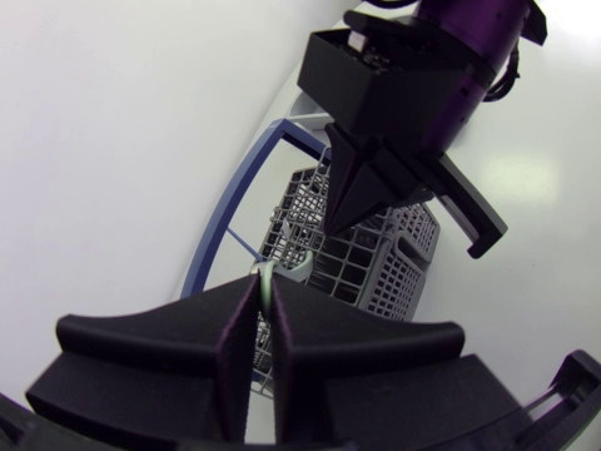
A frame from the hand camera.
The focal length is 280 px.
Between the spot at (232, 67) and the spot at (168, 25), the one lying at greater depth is the spot at (232, 67).
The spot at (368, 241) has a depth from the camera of 22.0 cm.
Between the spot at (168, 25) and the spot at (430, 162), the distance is 76.8 cm.
